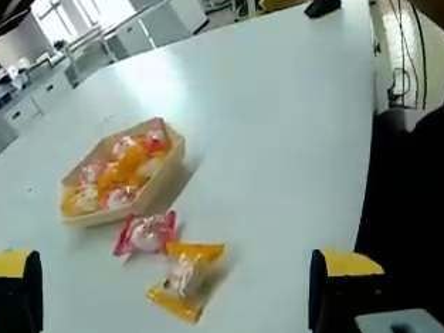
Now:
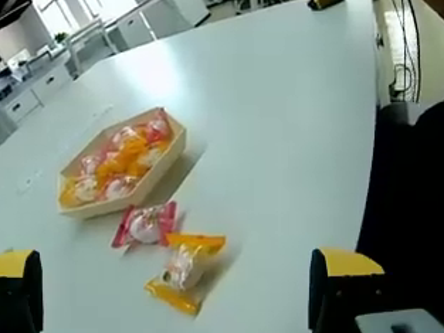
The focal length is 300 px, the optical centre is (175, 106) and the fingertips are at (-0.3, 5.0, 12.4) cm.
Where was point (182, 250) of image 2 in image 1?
[182, 258]
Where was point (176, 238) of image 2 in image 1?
[176, 247]
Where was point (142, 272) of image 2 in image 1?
[143, 280]
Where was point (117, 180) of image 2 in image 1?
[117, 190]
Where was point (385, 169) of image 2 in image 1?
[382, 175]
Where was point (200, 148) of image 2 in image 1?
[199, 157]
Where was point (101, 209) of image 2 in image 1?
[102, 218]
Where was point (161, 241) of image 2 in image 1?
[161, 250]
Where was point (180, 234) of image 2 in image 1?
[180, 243]
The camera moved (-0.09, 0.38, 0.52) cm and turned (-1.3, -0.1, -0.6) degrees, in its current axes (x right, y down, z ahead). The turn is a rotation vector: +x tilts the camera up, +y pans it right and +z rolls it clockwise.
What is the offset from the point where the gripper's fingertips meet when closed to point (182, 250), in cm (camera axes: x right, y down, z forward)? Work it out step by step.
In image 1: (182, 258)
Lens distortion: too large to triangulate
Depth ≈ 21.9 cm
Right of the camera ≈ 0.5 cm
Down from the camera ≈ 11.4 cm
Offset = (right, down, depth) − fingertips = (0.5, 11.4, 21.9) − (-0.3, 5.0, 12.4) = (0.8, 6.4, 9.5) cm
Between the fingers? no
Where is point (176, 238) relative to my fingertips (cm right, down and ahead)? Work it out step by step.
In image 1: (176, 247)
Lens distortion: too large to triangulate
Depth ≈ 23.6 cm
Right of the camera ≈ 0.1 cm
Down from the camera ≈ 11.1 cm
Offset = (right, down, depth) − fingertips = (0.1, 11.1, 23.6) − (-0.3, 5.0, 12.4) = (0.4, 6.1, 11.2) cm
Between the fingers? no
